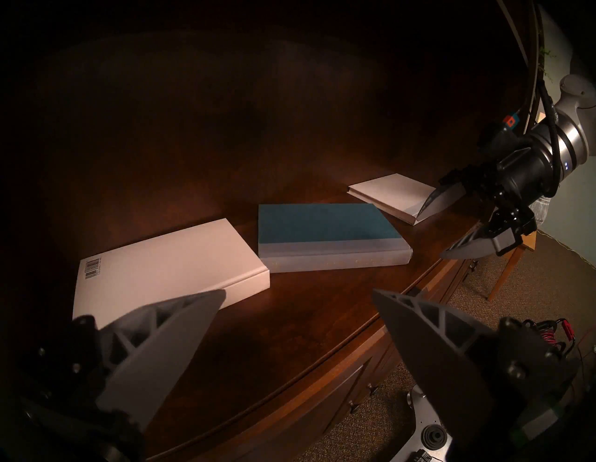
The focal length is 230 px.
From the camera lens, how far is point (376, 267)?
0.357 metres

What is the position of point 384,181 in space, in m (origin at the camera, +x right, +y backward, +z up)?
(0.248, -0.634, 0.144)

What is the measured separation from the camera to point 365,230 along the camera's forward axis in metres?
0.388

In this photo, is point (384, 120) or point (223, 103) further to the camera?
point (384, 120)

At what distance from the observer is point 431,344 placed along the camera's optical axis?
0.225ft

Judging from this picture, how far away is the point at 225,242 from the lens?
335 mm

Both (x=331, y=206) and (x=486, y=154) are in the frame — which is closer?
(x=486, y=154)

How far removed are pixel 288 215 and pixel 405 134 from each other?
471 millimetres

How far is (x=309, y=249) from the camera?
0.337 m

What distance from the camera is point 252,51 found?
0.974 feet

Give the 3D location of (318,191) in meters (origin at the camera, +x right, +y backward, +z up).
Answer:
(0.050, -0.528, 0.096)

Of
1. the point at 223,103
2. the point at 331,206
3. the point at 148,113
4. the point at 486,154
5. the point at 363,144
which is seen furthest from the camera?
the point at 363,144

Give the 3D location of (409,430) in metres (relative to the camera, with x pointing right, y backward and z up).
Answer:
(0.430, -0.718, -0.761)

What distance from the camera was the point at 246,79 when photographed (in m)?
0.314

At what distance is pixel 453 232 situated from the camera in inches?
18.28

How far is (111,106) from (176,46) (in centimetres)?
11.0

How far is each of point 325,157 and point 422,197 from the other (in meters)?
0.274

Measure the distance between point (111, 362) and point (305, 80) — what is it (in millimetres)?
442

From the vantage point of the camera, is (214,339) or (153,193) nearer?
(214,339)

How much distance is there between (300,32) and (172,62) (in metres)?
0.208

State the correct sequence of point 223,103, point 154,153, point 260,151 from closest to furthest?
1. point 154,153
2. point 223,103
3. point 260,151

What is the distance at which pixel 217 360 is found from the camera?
0.726ft

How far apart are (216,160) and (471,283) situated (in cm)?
175.0
